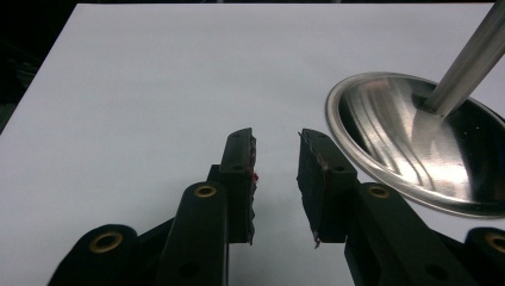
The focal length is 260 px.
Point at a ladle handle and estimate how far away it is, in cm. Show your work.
Pixel: (481, 54)
Endpoints: (461, 51), (489, 71)
Size in pixels = √((489 − 461)² + (71 − 51)²) = 34 px
True size ≈ 1.9 cm
Distance from the camera = focal length × true size / size in pixels = 260 × 1.9 / 34 = 14.5 cm
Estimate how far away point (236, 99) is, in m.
0.202
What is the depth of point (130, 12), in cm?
29.9
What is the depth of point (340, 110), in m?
0.194
